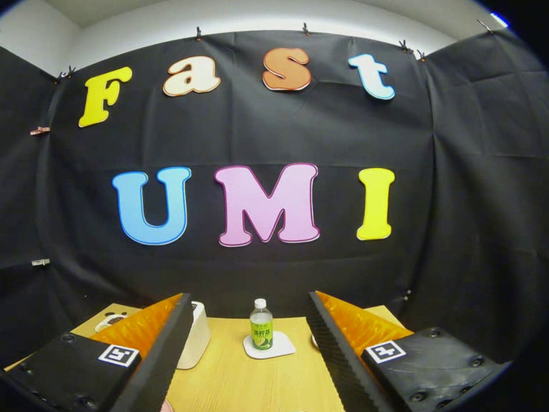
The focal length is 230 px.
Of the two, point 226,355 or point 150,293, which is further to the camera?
point 150,293

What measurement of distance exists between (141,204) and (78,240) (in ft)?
1.462

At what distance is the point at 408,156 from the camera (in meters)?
0.846

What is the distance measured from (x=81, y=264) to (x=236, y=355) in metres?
0.880

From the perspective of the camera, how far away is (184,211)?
0.808 m

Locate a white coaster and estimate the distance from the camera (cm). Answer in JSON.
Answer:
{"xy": [283, 349], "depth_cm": 57.4}

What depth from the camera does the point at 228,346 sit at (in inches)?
23.94

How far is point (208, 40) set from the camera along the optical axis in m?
0.747

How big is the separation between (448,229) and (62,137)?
6.104 ft

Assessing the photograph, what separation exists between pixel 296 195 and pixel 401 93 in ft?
2.405

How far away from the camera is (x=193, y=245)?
32.32 inches

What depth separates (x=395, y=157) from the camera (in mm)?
842

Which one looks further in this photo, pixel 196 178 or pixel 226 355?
pixel 196 178

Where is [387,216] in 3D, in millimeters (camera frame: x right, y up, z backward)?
(449, -48, -855)

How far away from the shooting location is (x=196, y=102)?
776 millimetres

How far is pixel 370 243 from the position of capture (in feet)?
2.812

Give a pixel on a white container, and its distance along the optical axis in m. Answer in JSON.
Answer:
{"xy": [196, 343], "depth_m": 0.515}

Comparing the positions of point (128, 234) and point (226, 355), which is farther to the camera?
point (128, 234)

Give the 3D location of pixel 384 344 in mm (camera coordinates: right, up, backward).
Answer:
(47, -64, -72)

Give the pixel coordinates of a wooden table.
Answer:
(231, 389)
